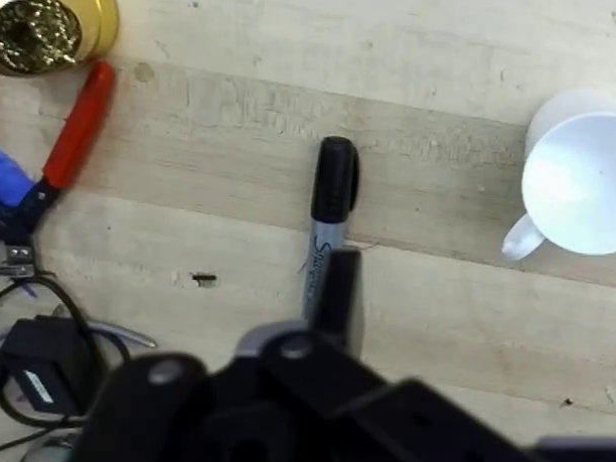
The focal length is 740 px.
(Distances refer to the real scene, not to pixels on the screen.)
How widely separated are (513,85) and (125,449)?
0.361m

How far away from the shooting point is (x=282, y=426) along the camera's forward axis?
0.381 ft

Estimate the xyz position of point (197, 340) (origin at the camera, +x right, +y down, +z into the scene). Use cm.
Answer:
(-7.4, 7.5, 52.9)

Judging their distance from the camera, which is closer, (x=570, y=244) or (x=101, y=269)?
(x=570, y=244)

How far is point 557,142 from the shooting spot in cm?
33.8

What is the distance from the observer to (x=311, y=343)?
11.9 cm

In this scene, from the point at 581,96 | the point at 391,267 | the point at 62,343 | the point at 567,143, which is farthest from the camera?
the point at 62,343

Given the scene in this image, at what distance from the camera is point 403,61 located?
42.2 centimetres

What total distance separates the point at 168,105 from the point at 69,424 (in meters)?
0.258

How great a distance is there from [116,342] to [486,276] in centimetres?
26.2

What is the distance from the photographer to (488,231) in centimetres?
44.8

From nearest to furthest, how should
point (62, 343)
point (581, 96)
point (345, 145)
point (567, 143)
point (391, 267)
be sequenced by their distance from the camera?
point (567, 143) < point (581, 96) < point (345, 145) < point (391, 267) < point (62, 343)

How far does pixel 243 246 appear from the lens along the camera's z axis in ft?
1.618

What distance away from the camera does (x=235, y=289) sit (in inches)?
19.97

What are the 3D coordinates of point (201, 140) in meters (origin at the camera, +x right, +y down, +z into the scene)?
(-0.064, -0.056, 0.472)

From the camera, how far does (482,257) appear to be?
455 mm

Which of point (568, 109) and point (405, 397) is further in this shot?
point (568, 109)

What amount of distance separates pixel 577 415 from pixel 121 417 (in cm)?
44.0

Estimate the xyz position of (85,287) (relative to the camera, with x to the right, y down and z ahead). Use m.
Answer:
(-0.148, 0.038, 0.534)

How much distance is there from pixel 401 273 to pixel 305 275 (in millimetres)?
61

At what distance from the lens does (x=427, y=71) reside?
1.381ft

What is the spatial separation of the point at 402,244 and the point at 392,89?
9.9 centimetres
